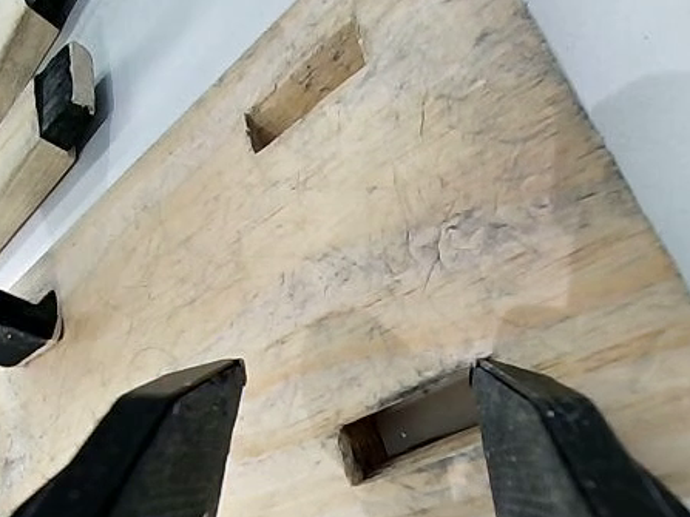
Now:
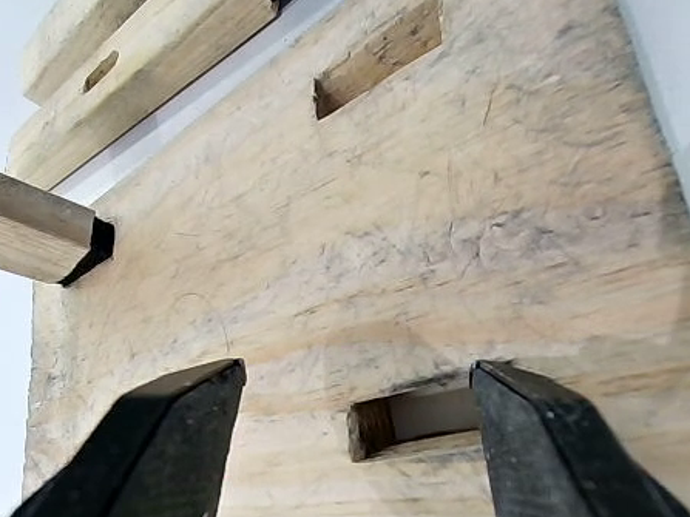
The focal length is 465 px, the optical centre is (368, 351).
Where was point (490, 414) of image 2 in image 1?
on the gripper
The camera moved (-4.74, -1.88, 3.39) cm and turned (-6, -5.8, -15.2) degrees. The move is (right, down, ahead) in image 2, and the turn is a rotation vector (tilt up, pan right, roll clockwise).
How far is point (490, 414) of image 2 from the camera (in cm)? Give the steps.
Match in image 1: it moves with the camera, so can't triangulate
Estimated depth ≈ 8.2 cm
